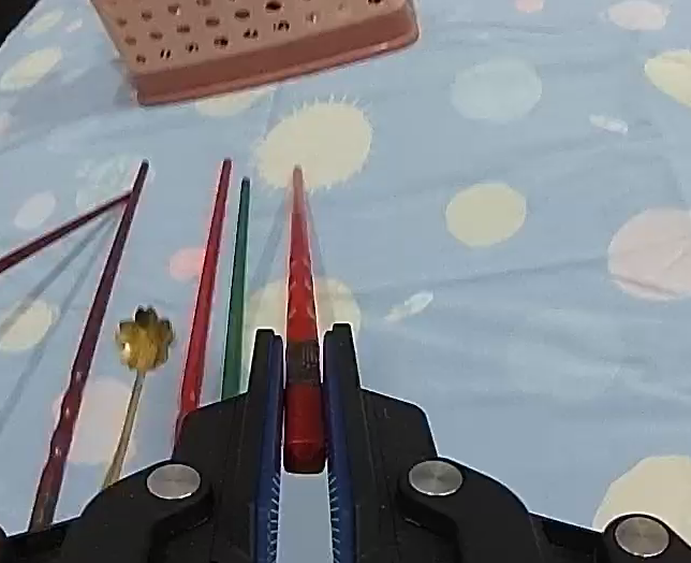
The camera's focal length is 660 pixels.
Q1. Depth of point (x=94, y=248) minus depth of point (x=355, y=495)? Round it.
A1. 26cm

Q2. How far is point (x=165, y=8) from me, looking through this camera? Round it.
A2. 35cm

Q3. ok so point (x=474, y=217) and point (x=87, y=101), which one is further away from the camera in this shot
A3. point (x=87, y=101)

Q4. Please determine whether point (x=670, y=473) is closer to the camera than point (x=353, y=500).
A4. no

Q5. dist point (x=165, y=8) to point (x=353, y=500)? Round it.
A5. 34cm

